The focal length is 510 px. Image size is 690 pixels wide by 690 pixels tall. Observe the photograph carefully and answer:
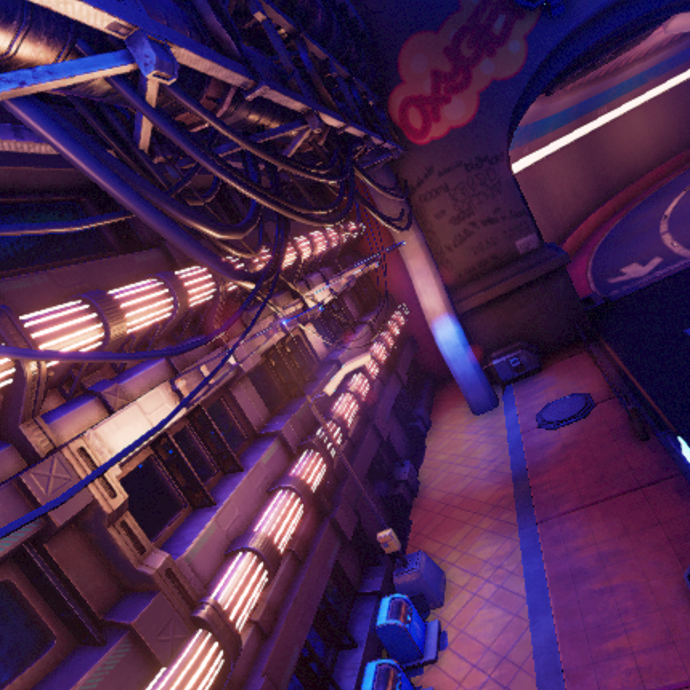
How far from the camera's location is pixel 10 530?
9.61 ft

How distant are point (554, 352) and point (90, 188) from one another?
18.8 meters

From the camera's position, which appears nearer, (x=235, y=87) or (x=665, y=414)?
(x=235, y=87)

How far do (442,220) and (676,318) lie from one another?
413 inches

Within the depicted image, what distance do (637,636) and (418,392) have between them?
15.8 meters

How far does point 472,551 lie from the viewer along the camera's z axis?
1303cm

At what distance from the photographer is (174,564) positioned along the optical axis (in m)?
7.46

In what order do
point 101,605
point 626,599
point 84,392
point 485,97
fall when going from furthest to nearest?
point 485,97 > point 626,599 > point 84,392 > point 101,605

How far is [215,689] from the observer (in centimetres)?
758

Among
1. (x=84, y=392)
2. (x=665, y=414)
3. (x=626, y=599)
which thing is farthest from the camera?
(x=665, y=414)

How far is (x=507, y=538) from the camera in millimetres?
12710

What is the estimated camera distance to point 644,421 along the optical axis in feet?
45.8

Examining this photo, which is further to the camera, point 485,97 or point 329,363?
point 485,97

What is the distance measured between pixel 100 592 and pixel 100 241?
6605 millimetres

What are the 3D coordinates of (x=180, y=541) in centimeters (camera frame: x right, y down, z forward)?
(-256, 314, 856)

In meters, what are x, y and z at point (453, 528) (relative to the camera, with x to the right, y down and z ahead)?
(3.15, 5.25, 14.39)

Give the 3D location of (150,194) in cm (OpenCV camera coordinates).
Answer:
(-216, -170, 612)

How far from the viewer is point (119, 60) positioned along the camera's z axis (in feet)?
15.9

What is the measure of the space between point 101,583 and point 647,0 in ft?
88.4

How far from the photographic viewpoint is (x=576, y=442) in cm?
1490

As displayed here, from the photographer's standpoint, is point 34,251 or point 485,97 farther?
point 485,97

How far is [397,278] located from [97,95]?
20540 millimetres

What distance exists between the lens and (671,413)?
13.9m
